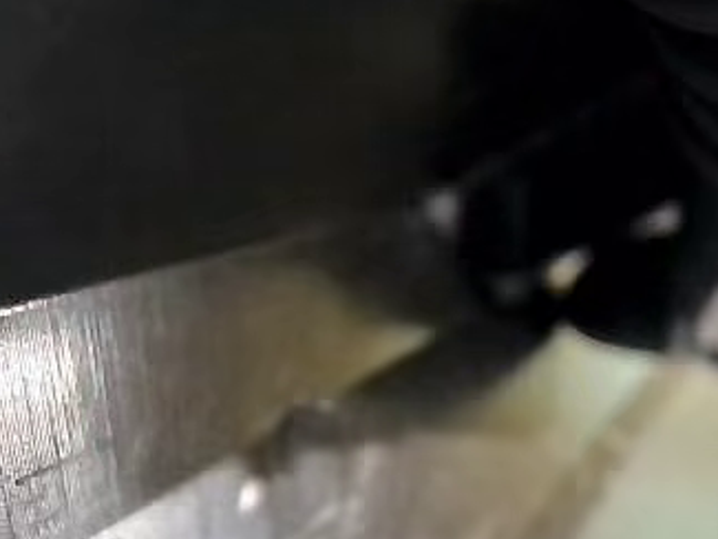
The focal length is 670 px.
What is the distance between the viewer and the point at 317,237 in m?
0.10

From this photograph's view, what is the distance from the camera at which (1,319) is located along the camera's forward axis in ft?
0.22

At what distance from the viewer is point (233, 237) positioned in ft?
0.28

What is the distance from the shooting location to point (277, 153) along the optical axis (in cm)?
7.8

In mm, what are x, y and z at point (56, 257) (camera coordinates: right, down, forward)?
(-32, -1, 69)

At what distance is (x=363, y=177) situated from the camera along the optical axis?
0.09 m

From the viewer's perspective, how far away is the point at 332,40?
67 millimetres

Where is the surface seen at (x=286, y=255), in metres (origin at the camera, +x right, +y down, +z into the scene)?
(-0.010, -0.002, 0.096)

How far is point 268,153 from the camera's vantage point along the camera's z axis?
0.08 meters

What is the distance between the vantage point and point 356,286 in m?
0.11

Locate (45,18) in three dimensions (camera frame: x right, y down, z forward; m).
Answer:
(-0.023, -0.018, 0.050)

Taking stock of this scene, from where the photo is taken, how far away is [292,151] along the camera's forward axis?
79 millimetres
